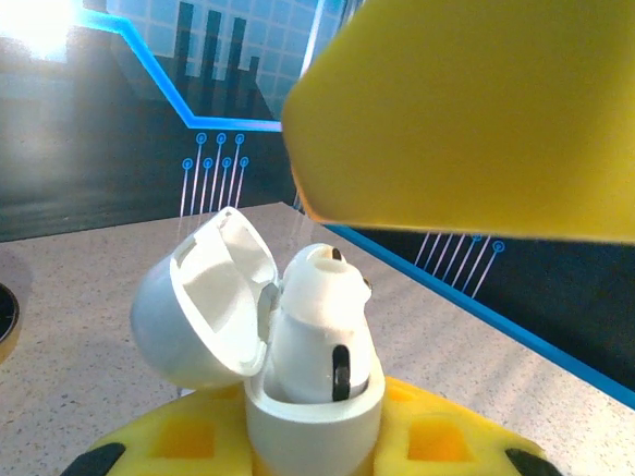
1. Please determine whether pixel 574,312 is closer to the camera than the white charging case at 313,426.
no
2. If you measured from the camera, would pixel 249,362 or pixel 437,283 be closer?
pixel 249,362
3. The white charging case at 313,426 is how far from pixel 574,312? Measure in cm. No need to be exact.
65
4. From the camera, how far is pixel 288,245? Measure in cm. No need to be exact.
66
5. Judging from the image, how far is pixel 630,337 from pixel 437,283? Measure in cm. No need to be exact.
26
